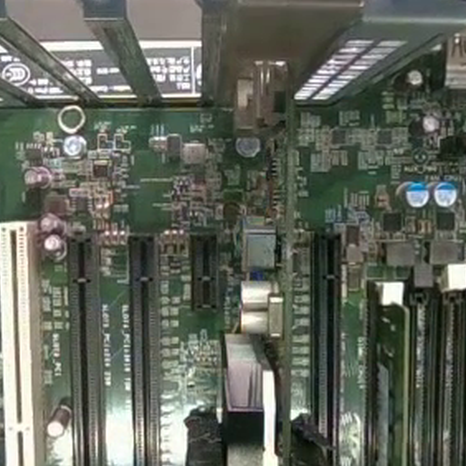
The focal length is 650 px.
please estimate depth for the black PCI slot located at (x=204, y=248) 0.218 m
